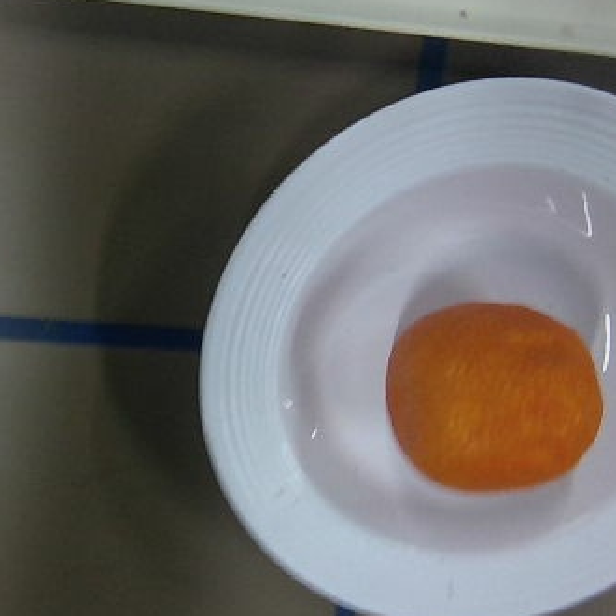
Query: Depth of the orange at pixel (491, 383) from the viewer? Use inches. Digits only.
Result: 11.9
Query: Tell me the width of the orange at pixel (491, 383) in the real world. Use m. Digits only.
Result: 0.075
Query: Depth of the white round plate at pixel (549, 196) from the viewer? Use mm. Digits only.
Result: 320
